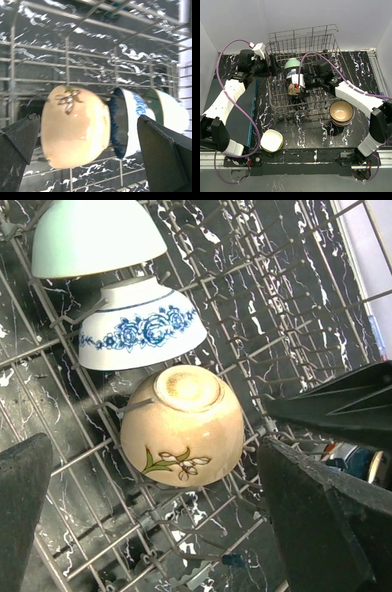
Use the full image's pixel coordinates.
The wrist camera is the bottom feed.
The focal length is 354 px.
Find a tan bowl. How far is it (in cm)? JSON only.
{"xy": [182, 424], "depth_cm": 27.8}
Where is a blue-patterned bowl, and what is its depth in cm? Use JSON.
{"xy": [142, 335], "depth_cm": 26.9}
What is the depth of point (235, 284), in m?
0.505
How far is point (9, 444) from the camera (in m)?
0.335
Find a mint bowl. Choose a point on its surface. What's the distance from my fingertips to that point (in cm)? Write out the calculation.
Where the fingertips would meet: at (153, 441), depth ≈ 14.9 cm
Mint bowl: at (97, 236), depth ≈ 26.5 cm
Forward = object depth - fingertip depth = 26.5 - 14.9 = 11.6 cm
Right of the fingertips ≈ -4.4 cm
Down from the fingertips ≈ -14.1 cm
Straight-line distance = √(forward² + right² + down²) = √(11.6² + (-4.4)² + (-14.1)²) = 18.8 cm
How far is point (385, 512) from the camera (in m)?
0.070
